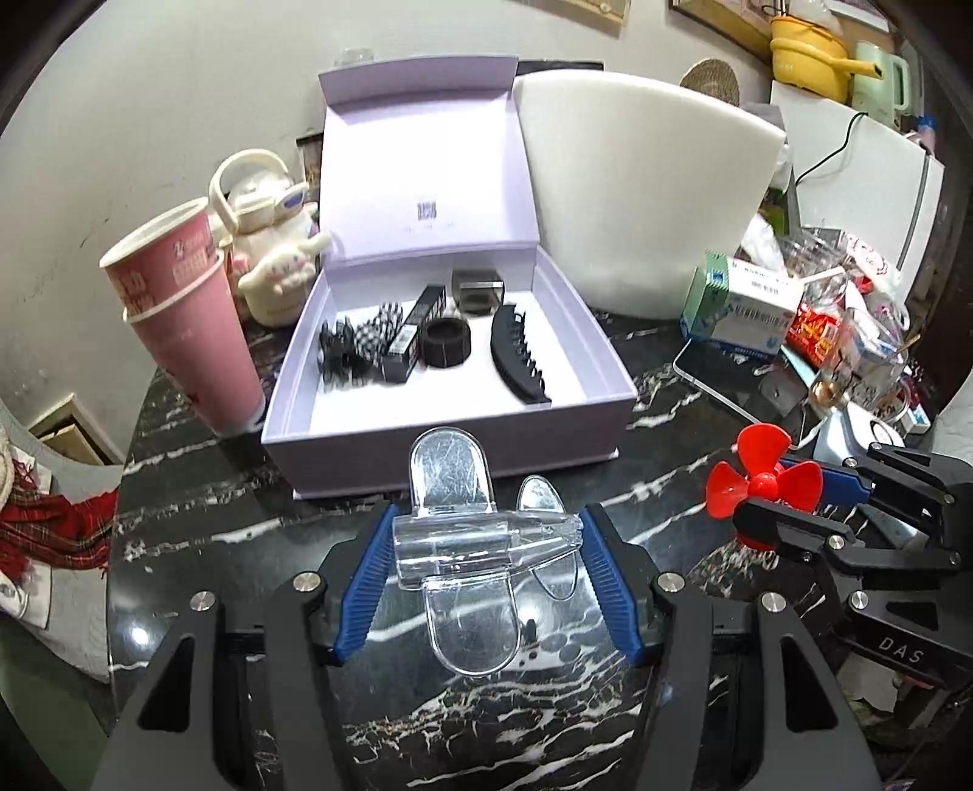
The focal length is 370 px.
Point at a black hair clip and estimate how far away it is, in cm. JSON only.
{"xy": [517, 356], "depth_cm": 28.7}
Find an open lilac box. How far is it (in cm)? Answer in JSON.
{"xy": [360, 462], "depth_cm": 20.7}
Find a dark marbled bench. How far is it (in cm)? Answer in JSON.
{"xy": [201, 518], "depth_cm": 20.6}
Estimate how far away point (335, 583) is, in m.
0.075
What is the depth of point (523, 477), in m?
0.235
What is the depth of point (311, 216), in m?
0.318
